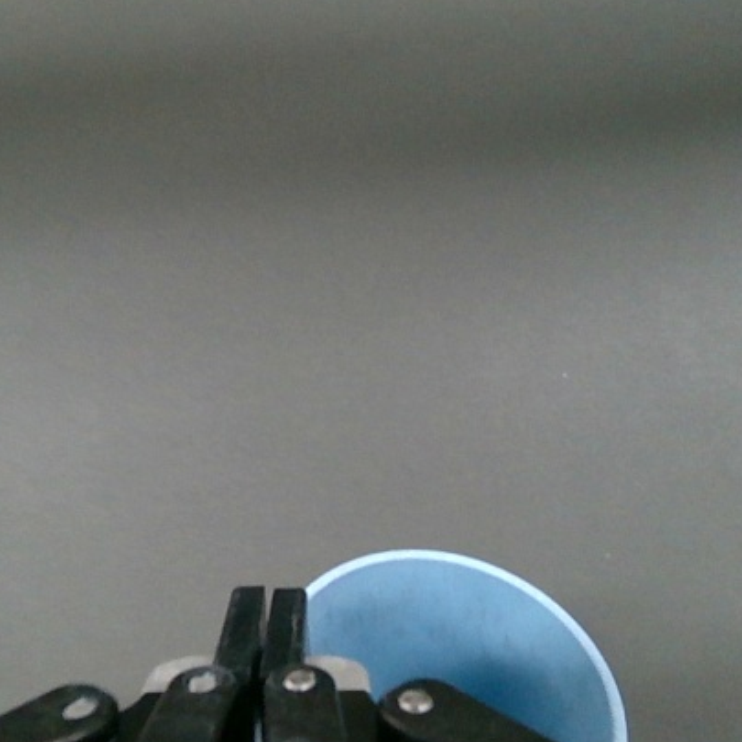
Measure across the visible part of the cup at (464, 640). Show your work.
Real size ~ 6.7 cm
Opposite edges: (306, 589), (618, 691)
Apparent size = sqrt((618 - 306)**2 + (691 - 589)**2) = 328 px
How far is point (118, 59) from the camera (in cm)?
38.5
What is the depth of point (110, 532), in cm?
32.7
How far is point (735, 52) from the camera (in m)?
0.392
